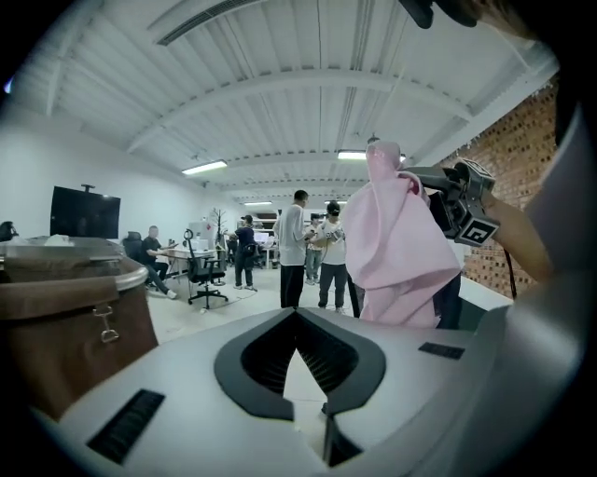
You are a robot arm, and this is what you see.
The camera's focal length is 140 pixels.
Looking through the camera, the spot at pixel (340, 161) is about 283 centimetres away.
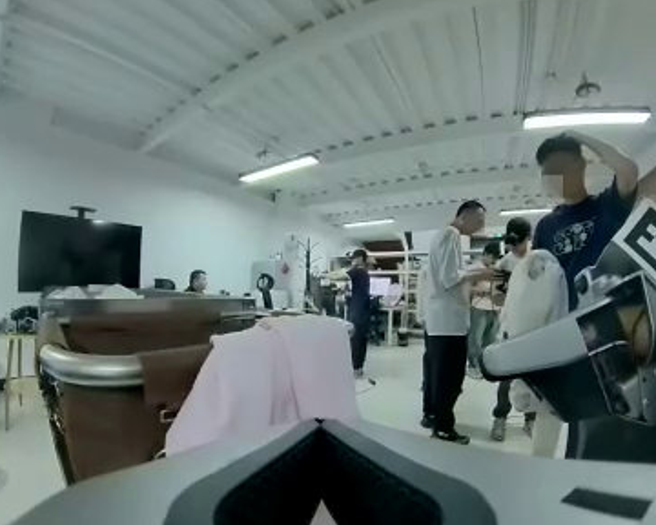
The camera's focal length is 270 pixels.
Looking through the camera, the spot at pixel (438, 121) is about 286 centimetres away.
